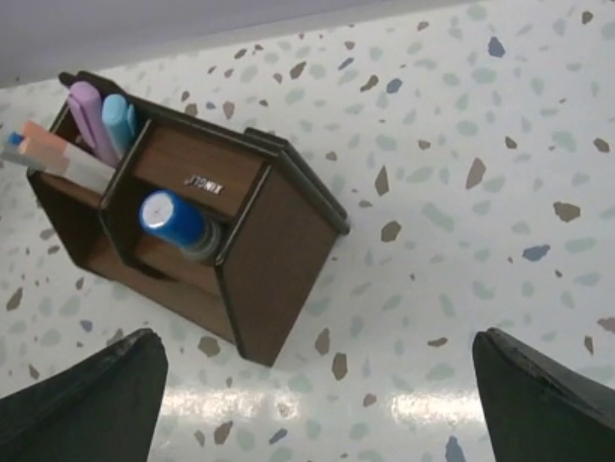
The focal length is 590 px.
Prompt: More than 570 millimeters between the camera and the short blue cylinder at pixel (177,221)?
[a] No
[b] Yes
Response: a

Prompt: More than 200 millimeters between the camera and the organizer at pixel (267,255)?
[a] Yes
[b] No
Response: a

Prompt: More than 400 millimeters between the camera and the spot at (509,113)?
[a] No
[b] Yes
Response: b

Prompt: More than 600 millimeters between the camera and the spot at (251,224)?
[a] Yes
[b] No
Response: b

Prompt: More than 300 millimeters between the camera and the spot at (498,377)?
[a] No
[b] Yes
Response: a

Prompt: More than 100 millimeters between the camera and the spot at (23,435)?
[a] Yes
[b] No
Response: b

